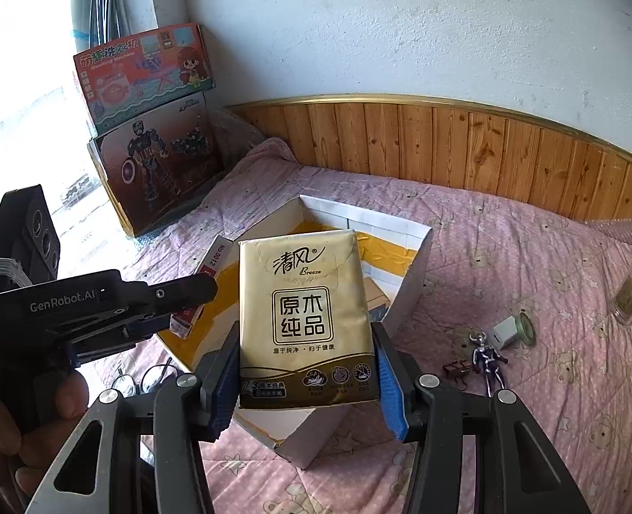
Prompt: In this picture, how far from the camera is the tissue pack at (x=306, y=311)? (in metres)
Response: around 0.105 m

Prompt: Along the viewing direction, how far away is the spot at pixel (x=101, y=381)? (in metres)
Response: around 0.328 m

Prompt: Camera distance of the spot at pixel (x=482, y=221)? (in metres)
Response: around 0.521 m

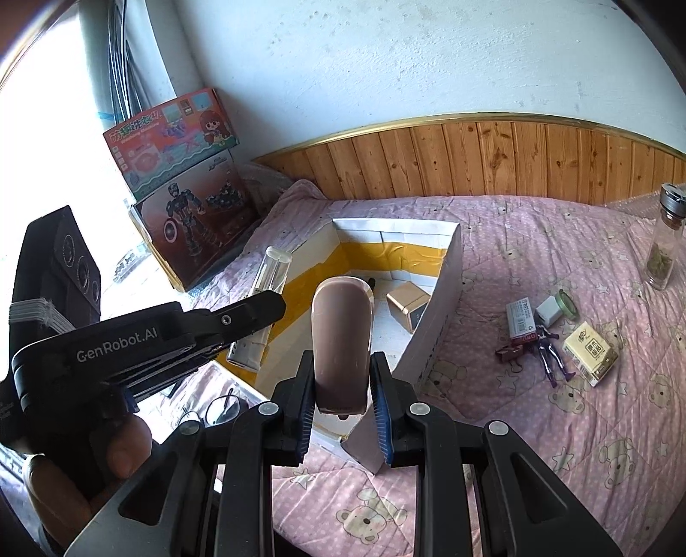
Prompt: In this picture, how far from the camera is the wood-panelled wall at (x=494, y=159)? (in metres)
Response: around 0.535 m

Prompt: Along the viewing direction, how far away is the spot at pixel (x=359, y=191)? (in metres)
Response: around 0.815 m

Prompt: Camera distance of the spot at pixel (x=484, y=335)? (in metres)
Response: around 0.320 m

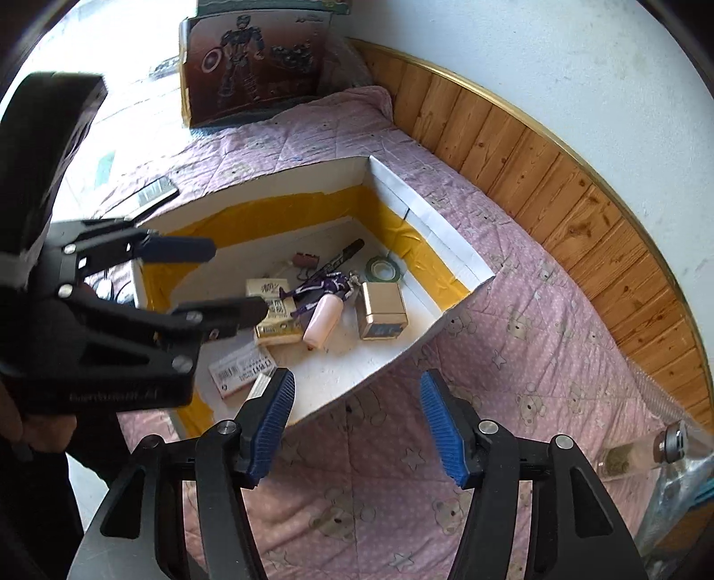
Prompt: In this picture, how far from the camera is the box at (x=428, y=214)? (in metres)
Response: around 0.293 m

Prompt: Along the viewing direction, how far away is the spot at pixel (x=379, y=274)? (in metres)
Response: around 0.373 m

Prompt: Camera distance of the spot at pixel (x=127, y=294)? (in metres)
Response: around 0.278 m

